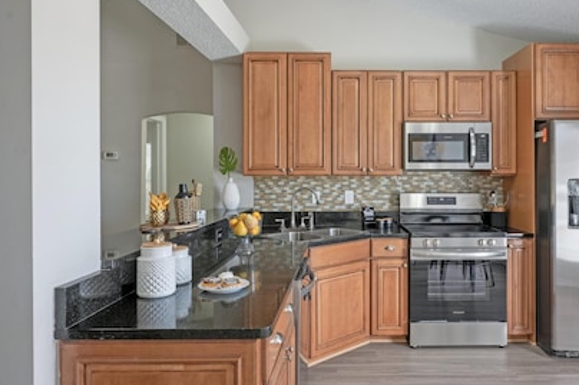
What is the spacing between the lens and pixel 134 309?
1.78 metres

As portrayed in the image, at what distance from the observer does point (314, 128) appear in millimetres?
4032

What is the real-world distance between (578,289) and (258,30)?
3406mm

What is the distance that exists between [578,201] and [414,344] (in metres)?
1.66

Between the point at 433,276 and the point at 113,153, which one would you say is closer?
the point at 433,276

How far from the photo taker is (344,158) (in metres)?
4.10

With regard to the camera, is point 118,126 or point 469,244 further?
point 118,126

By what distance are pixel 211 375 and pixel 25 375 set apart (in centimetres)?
50

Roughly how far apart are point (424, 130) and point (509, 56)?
1.15 meters

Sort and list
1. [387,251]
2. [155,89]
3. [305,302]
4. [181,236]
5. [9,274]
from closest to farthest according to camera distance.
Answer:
[9,274] → [181,236] → [305,302] → [387,251] → [155,89]

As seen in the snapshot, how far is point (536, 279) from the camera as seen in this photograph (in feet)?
12.2

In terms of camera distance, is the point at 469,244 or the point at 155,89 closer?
the point at 469,244

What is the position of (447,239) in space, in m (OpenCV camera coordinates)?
(1.23, 0.37, 3.67)

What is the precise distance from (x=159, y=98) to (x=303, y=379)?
3.43 metres

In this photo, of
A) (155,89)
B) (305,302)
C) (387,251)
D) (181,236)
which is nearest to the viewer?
(181,236)

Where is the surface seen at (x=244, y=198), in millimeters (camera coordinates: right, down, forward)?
(-392, 48, 4456)

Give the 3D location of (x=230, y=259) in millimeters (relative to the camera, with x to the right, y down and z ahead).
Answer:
(-327, 380, 2833)

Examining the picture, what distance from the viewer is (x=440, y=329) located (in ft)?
12.2

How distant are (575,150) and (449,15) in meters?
1.62

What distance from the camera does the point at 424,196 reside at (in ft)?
14.1

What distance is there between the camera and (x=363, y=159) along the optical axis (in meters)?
4.09

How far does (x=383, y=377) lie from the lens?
10.7 ft

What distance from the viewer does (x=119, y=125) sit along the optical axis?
5.42 meters
